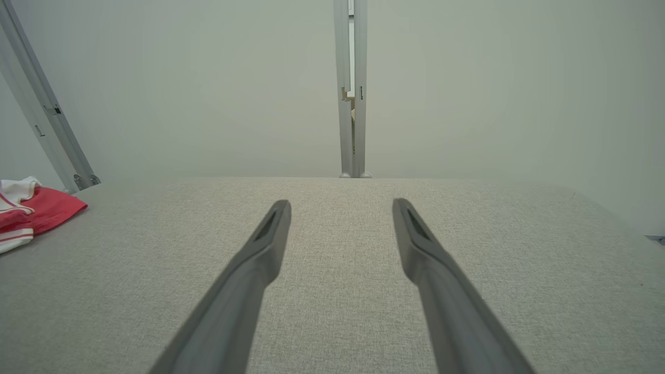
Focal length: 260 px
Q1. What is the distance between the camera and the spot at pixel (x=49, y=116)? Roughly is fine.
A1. approx. 787 millimetres

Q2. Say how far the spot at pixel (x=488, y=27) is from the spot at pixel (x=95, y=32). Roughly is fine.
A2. approx. 1070 millimetres

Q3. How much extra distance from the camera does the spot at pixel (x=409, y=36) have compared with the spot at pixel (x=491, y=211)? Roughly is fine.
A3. approx. 243 millimetres

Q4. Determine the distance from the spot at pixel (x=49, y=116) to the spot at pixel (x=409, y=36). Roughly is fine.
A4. approx. 1138 millimetres

